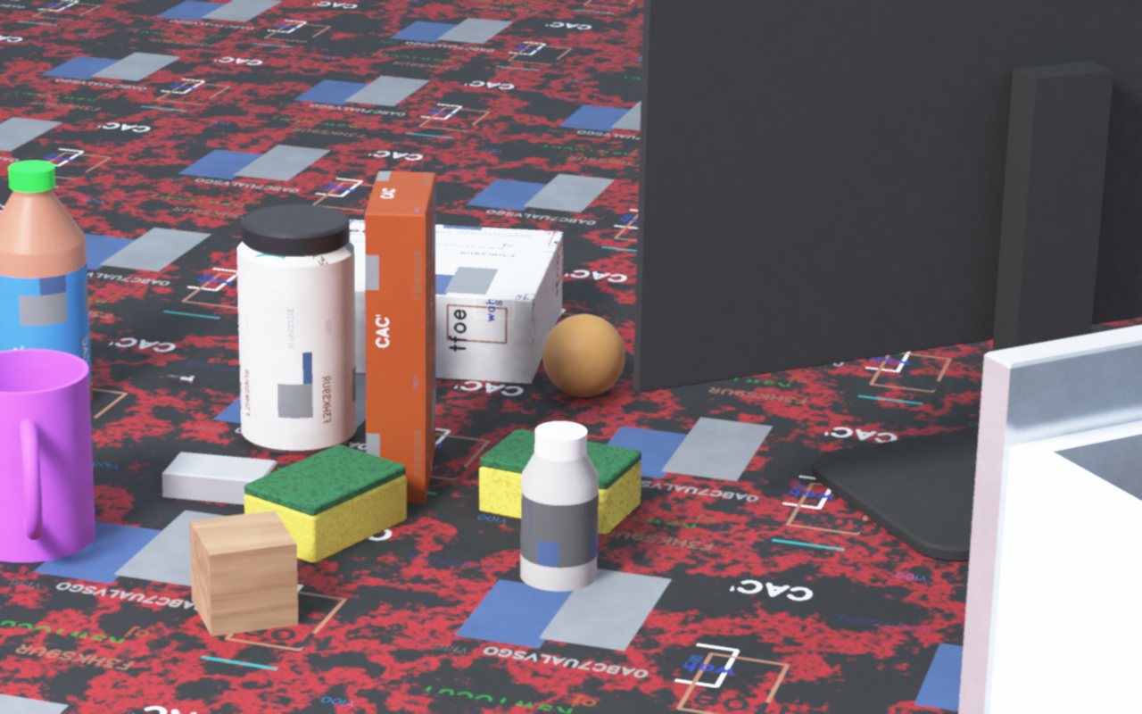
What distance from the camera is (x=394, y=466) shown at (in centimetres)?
174.4

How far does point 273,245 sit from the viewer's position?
1.807m

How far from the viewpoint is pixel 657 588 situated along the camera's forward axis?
167.3 cm

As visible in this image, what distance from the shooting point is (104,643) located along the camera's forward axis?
1591 mm

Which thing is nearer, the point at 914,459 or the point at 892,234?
the point at 892,234

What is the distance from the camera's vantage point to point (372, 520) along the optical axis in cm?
173.0

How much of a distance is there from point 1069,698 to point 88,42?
7.330 feet

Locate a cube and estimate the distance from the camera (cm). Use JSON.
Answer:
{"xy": [244, 573], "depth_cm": 159.5}

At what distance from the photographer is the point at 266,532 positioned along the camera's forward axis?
161.5 centimetres

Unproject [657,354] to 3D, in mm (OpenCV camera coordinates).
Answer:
(51, -1, 1670)

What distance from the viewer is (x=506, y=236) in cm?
210.1

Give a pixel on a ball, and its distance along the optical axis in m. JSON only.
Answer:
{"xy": [583, 355], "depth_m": 1.933}

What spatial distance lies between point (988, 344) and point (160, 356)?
59.8 centimetres

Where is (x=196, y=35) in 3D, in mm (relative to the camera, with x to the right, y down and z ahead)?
(-383, -329, 2924)

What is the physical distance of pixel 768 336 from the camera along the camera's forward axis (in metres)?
1.699

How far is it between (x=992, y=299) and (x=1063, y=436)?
0.976m

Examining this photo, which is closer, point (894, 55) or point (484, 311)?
point (894, 55)

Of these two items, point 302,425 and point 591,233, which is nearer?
point 302,425

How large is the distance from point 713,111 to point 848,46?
0.304 feet
